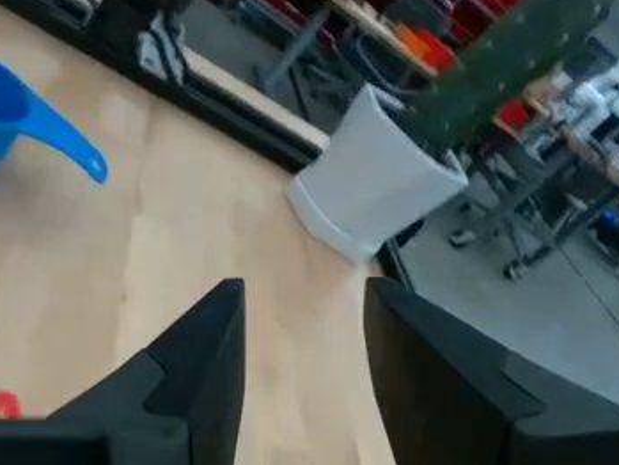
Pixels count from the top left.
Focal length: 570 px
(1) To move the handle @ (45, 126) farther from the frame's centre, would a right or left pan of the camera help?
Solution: right
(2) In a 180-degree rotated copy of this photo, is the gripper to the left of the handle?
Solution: yes
